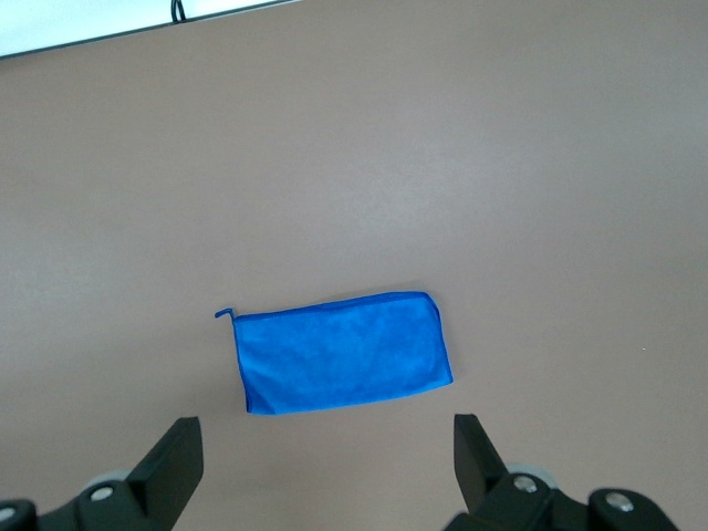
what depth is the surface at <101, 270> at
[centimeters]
60.7
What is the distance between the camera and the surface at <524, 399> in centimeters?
61.9
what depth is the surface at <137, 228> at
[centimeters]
60.4
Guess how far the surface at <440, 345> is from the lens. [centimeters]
61.2
